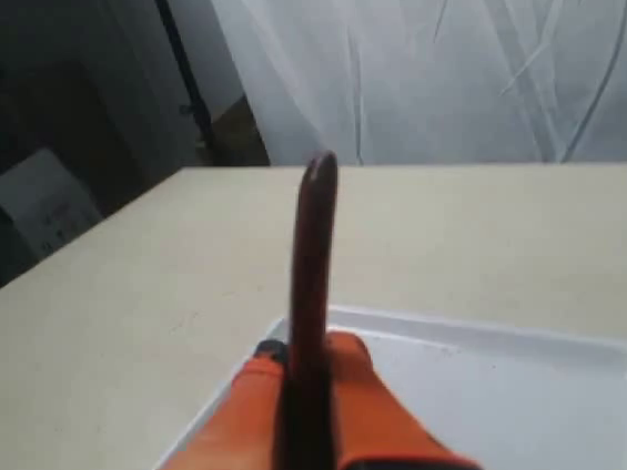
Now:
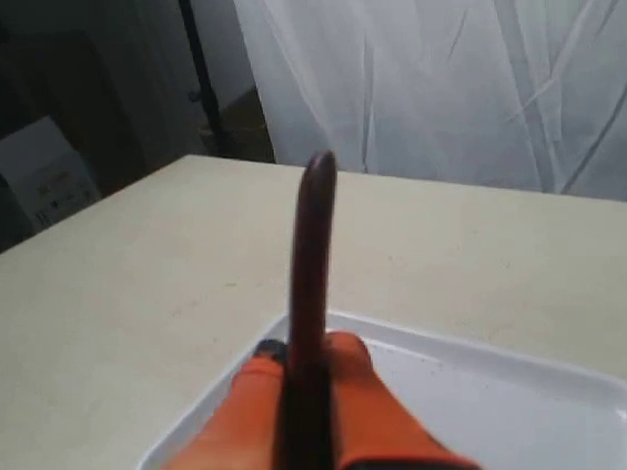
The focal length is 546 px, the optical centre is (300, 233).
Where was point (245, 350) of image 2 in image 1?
[246, 355]
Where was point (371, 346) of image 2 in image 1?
[372, 340]
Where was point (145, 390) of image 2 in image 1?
[148, 408]
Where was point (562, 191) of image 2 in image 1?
[563, 159]
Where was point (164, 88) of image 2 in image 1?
[158, 106]
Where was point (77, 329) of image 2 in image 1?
[78, 353]
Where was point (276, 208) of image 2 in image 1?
[272, 210]
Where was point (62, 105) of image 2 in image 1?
[60, 135]
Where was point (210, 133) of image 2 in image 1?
[204, 144]
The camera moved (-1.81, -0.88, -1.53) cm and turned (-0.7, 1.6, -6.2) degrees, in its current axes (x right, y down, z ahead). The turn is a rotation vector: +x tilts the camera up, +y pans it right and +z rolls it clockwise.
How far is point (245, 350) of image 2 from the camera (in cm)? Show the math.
Match in image 1: (246, 355)
Lens distortion: small
Without the rotation = (246, 355) rotated by (0.7, -1.6, 6.2) degrees = (218, 341)
Shift in x = 218 - 245 = -27 px
Pixels from centre = 218 - 300 = -82 px
Depth = (focal length * move right - pixels from centre * move ahead) / shift = (546 * (-1.81) - (-82) * (-1.53)) / (-27) = (-988.26 - 125.46) / (-27) = -1113.72 / (-27) = 41.2 cm
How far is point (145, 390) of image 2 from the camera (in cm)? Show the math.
Match in image 1: (148, 408)
Lens distortion: small
Without the rotation = (148, 408) rotated by (0.7, -1.6, 6.2) degrees = (114, 384)
Shift in x = 114 - 145 = -31 px
Pixels from centre = 114 - 300 = -186 px
Depth = (focal length * move right - pixels from centre * move ahead) / shift = (546 * (-1.81) - (-186) * (-1.53)) / (-31) = (-988.26 - 284.58) / (-31) = -1272.84 / (-31) = 41.1 cm
